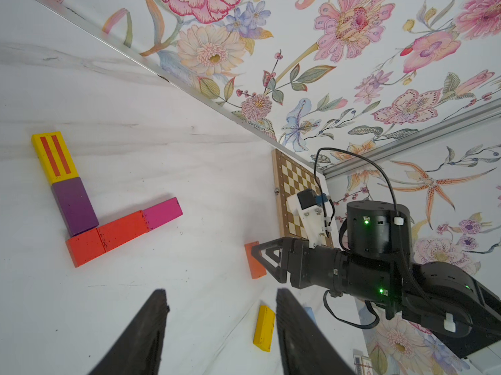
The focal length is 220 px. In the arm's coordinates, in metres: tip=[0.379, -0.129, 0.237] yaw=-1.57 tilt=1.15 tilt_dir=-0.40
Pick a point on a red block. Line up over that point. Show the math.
Red block: at (119, 231)
Where the gripper would land: (85, 309)
Offset right in the picture ~ 0.012 m
Offset up in the picture ~ 0.079 m
Picture right, in the arm's axes = (cos(yaw), sin(yaw)) = (cos(-1.57), sin(-1.57)) = (0.001, -1.000)
Picture up, in the arm's axes = (-sin(yaw), cos(yaw)) = (1.000, 0.001)
Move = offset right * picture right + offset up * picture up = 0.012 * (0.001, -1.000) + 0.079 * (1.000, 0.001) = (0.079, -0.012) m
New position = tip + move = (0.379, -0.129) + (0.079, -0.012) = (0.458, -0.141) m
Distance to move = sqrt(0.079**2 + (-0.012)**2) = 0.080 m
Lined up before the move (within 0.02 m)? 0.080 >= 0.02, so no
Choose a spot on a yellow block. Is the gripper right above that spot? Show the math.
Yellow block: at (48, 143)
Where the gripper would land: (85, 309)
Offset right in the picture ~ -0.087 m
Offset up in the picture ~ 0.157 m
Picture right, in the arm's axes = (cos(yaw), sin(yaw)) = (cos(-1.57), sin(-1.57)) = (0.001, -1.000)
Picture up, in the arm's axes = (-sin(yaw), cos(yaw)) = (1.000, 0.001)
Move = offset right * picture right + offset up * picture up = -0.087 * (0.001, -1.000) + 0.157 * (1.000, 0.001) = (0.157, 0.087) m
New position = tip + move = (0.379, -0.129) + (0.157, 0.087) = (0.536, -0.042) m
Distance to move = sqrt(0.157**2 + 0.087**2) = 0.179 m
Lined up (within 0.02 m)? 0.179 >= 0.02, so no
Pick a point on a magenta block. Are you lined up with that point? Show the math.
Magenta block: at (164, 212)
Where the gripper would land: (85, 309)
Offset right in the picture ~ 0.067 m
Offset up in the picture ~ 0.117 m
Picture right, in the arm's axes = (cos(yaw), sin(yaw)) = (cos(-1.57), sin(-1.57)) = (0.001, -1.000)
Picture up, in the arm's axes = (-sin(yaw), cos(yaw)) = (1.000, 0.001)
Move = offset right * picture right + offset up * picture up = 0.067 * (0.001, -1.000) + 0.117 * (1.000, 0.001) = (0.117, -0.067) m
New position = tip + move = (0.379, -0.129) + (0.117, -0.067) = (0.496, -0.196) m
Distance to move = sqrt(0.117**2 + (-0.067)**2) = 0.135 m
Lined up (within 0.02 m)? 0.135 >= 0.02, so no
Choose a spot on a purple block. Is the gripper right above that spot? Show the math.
Purple block: at (68, 190)
Where the gripper would land: (85, 309)
Offset right in the picture ~ -0.053 m
Offset up in the picture ~ 0.111 m
Picture right, in the arm's axes = (cos(yaw), sin(yaw)) = (cos(-1.57), sin(-1.57)) = (0.001, -1.000)
Picture up, in the arm's axes = (-sin(yaw), cos(yaw)) = (1.000, 0.001)
Move = offset right * picture right + offset up * picture up = -0.053 * (0.001, -1.000) + 0.111 * (1.000, 0.001) = (0.111, 0.053) m
New position = tip + move = (0.379, -0.129) + (0.111, 0.053) = (0.490, -0.076) m
Distance to move = sqrt(0.111**2 + 0.053**2) = 0.123 m
Lined up (within 0.02 m)? 0.123 >= 0.02, so no
